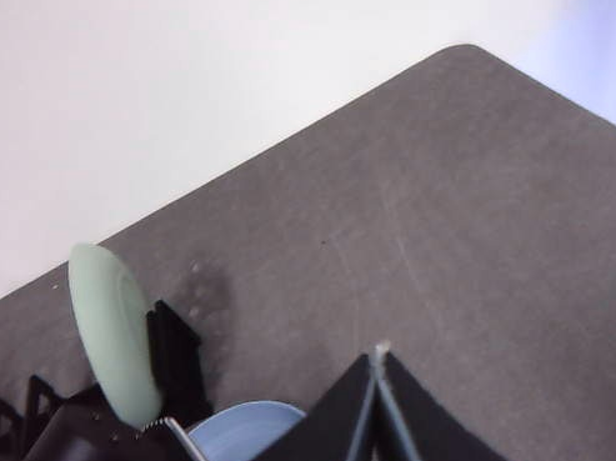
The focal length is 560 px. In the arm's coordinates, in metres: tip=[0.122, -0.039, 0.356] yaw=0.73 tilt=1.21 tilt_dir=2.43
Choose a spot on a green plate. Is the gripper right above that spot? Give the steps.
Green plate: at (114, 336)
Where the gripper would land: below the picture
Error right in the picture: about -0.297 m
Error up in the picture: about 0.226 m
Picture right, in the arm's axes = (cos(yaw), sin(yaw)) = (cos(0.73), sin(0.73)) = (0.745, 0.667)
Picture up, in the arm's axes = (-sin(yaw), cos(yaw)) = (-0.667, 0.745)
Move = error right * picture right + error up * picture up = -0.297 * (0.745, 0.667) + 0.226 * (-0.667, 0.745) = (-0.372, -0.030) m
New position = tip + move = (0.122, -0.039) + (-0.372, -0.030) = (-0.250, -0.069) m
Distance to move = sqrt((-0.372)^2 + (-0.030)^2) = 0.373 m
Lined up (within 0.02 m)? 0.373 >= 0.02, so no
